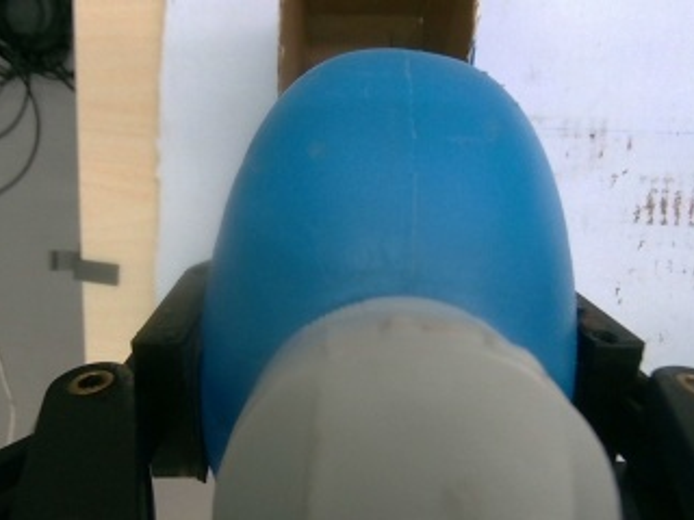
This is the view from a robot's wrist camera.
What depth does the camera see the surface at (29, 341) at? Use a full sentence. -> The surface at (29, 341) has a depth from the camera of 1.137m.
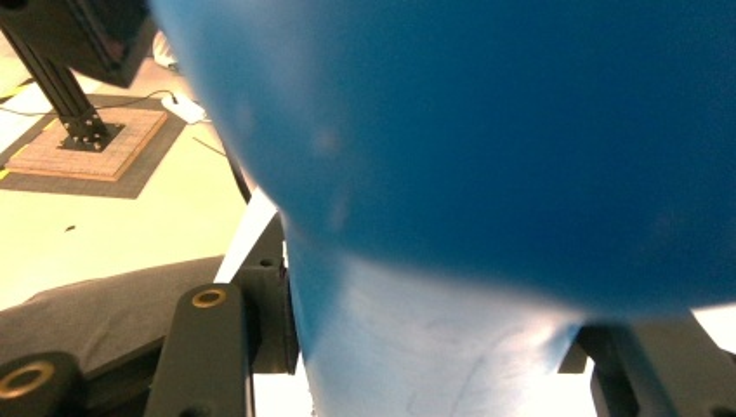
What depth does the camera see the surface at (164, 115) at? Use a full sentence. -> The surface at (164, 115) has a depth from the camera of 1.912m.
